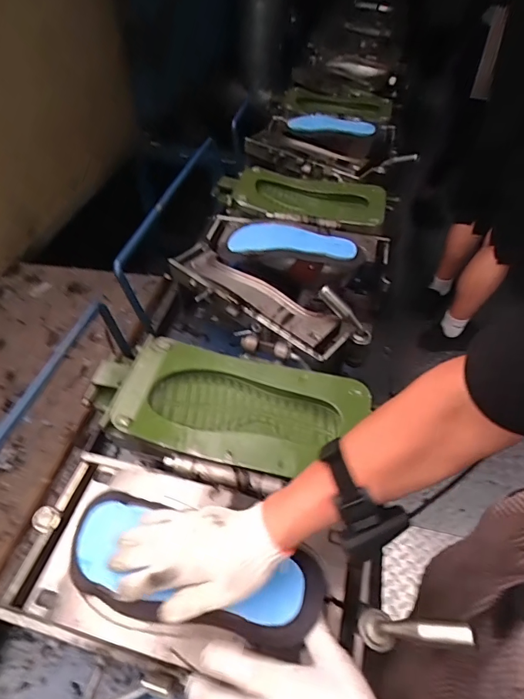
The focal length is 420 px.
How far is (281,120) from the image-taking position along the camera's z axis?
1336 mm

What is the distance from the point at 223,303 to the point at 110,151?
3.552ft

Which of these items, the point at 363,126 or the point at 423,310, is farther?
the point at 423,310

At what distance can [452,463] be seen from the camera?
368mm

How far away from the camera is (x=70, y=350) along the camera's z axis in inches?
34.14

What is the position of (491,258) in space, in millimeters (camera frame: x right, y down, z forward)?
(823, -325, 1516)

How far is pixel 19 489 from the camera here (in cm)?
68.0

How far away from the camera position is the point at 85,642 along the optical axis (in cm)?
42.0

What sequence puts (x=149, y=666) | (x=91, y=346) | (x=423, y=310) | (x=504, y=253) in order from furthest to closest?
(x=423, y=310) > (x=504, y=253) > (x=91, y=346) > (x=149, y=666)

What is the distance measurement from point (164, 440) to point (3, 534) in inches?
12.44

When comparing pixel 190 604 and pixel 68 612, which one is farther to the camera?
pixel 68 612

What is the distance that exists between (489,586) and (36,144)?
4.787ft

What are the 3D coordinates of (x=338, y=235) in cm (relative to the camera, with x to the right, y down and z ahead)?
(15.4, -23.1, 85.8)

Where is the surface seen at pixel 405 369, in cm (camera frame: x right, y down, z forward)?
(62.8, 8.6, 185.6)

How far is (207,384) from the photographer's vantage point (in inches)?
25.52

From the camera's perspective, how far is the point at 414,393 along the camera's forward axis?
37.0 cm

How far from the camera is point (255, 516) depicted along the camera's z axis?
1.386 ft

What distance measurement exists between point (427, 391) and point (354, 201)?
0.772 m

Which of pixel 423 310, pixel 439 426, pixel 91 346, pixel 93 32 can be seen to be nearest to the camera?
pixel 439 426

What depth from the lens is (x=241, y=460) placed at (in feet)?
1.786

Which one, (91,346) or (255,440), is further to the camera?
(91,346)

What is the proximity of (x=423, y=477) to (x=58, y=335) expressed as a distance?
0.800m

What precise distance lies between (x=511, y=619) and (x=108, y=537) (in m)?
0.406
